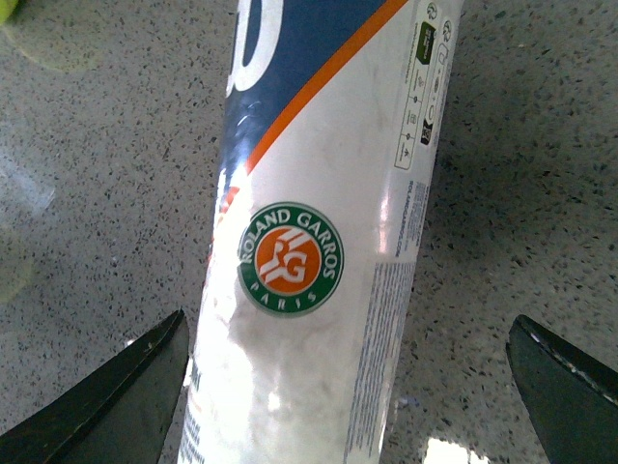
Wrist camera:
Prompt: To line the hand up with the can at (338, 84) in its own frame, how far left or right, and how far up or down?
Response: left: 0.1 centimetres and up: 5.5 centimetres

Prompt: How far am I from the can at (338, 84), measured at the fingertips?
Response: 5.9 centimetres

